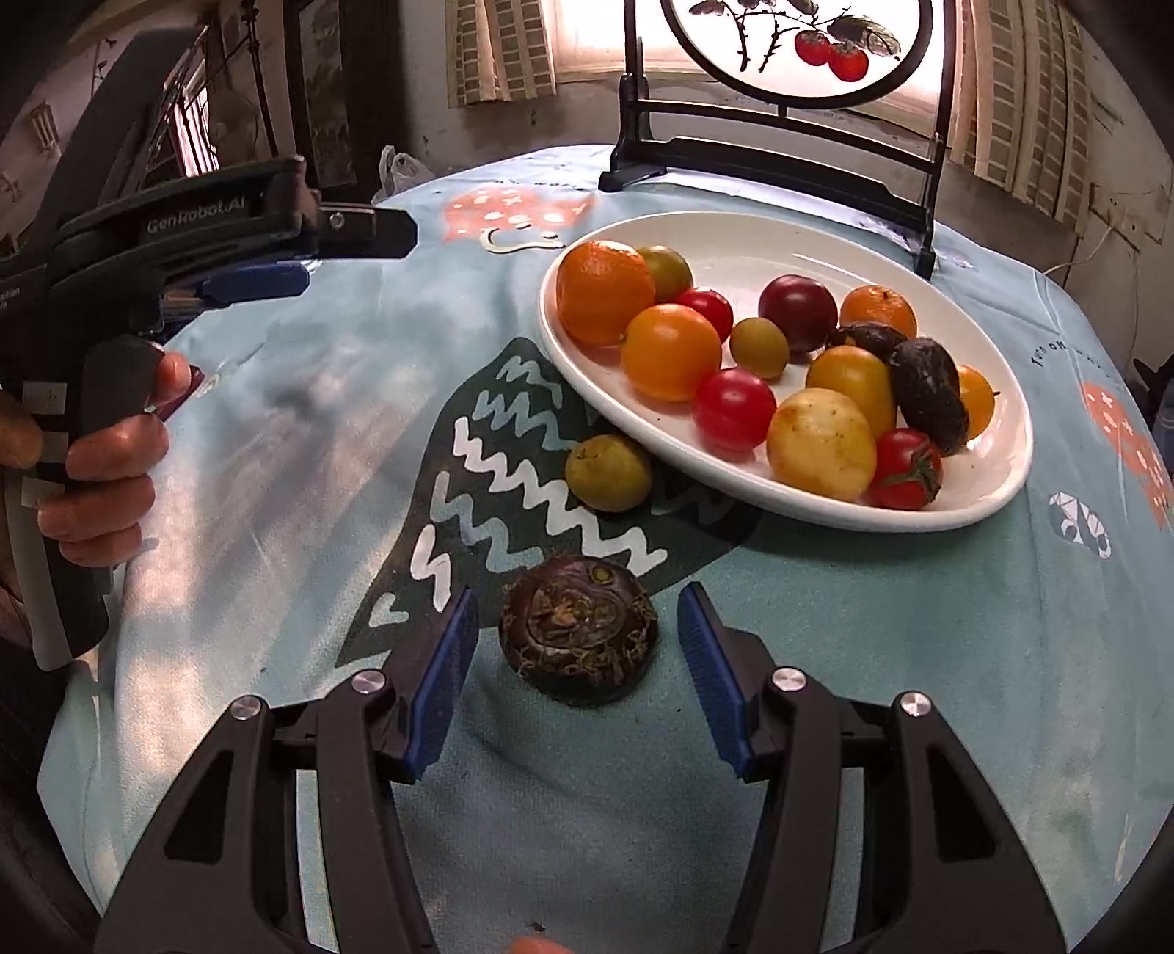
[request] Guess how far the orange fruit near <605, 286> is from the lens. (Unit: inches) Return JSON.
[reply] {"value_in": 6.5}
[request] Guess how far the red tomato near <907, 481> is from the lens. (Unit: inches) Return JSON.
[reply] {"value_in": 4.5}
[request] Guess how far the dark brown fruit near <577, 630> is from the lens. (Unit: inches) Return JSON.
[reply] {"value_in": 4.3}
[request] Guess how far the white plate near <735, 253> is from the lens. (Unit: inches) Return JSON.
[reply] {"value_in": 10.3}
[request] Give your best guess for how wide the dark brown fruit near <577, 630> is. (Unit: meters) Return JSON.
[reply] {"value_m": 0.041}
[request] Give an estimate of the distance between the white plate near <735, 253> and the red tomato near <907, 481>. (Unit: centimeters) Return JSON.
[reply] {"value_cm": 21.0}
